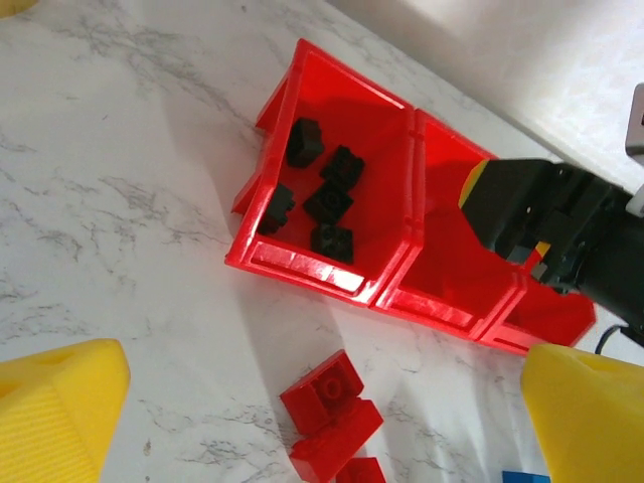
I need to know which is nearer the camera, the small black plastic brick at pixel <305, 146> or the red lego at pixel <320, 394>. red lego
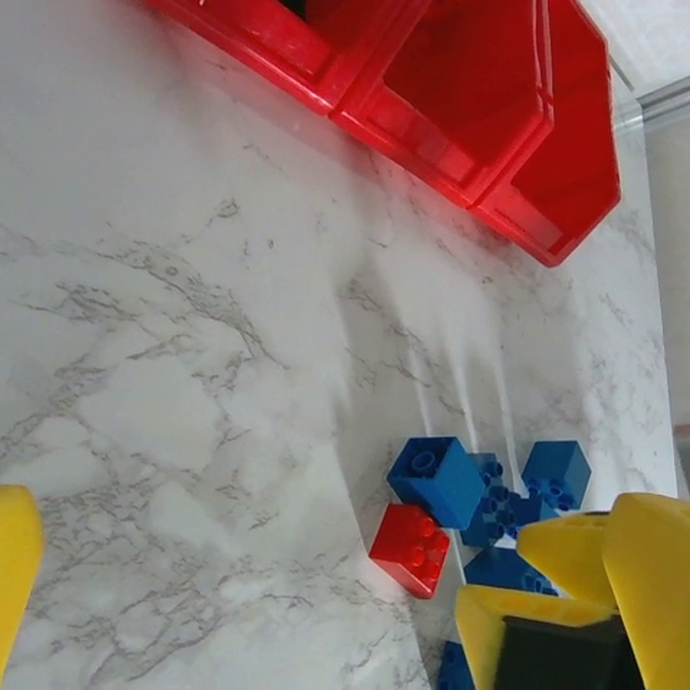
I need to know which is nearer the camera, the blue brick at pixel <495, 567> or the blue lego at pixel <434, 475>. blue lego
